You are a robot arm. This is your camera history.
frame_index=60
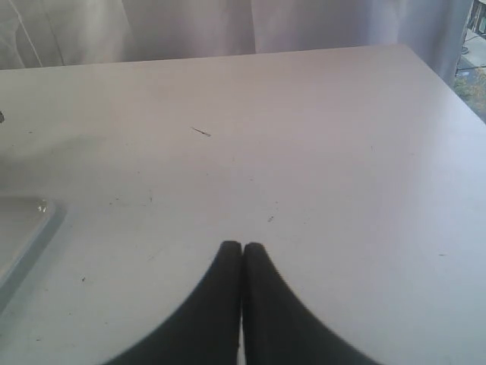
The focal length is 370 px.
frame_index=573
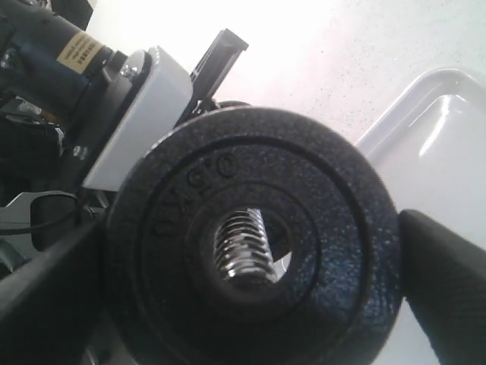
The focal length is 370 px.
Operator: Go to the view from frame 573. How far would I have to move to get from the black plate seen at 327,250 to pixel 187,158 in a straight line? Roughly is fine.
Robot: 4cm
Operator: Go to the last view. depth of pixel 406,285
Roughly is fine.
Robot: 10cm
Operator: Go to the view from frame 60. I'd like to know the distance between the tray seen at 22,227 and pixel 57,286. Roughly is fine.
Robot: 9cm
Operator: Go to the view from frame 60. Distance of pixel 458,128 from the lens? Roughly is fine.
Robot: 45cm
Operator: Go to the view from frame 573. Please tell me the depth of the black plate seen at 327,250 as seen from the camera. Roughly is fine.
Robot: 10cm
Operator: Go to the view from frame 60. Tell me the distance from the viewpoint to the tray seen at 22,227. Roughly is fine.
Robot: 37cm
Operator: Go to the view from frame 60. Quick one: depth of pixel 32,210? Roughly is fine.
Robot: 39cm
